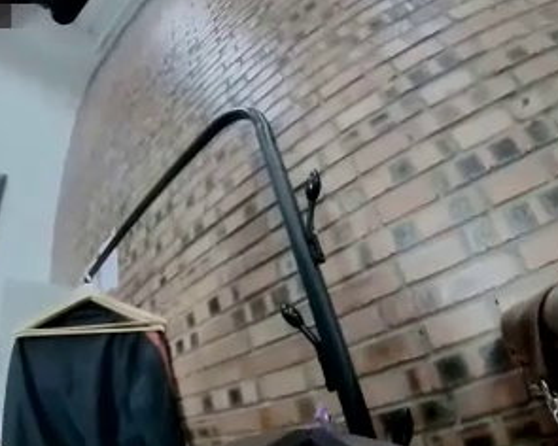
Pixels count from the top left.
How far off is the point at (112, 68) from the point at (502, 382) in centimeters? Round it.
349 centimetres
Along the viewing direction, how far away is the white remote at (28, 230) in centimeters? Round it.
not found
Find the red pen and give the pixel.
not in frame
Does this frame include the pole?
yes
